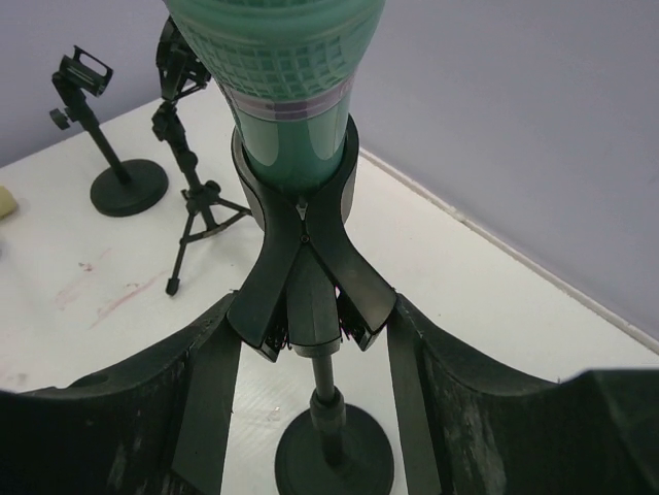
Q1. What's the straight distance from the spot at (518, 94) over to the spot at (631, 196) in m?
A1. ~0.151m

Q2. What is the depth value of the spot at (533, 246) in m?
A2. ~0.517m

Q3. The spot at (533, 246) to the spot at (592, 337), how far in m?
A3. ~0.127m

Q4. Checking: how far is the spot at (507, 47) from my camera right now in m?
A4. ~0.404m

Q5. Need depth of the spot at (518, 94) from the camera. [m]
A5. ~0.422m

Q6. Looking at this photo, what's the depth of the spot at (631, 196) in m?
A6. ~0.392m

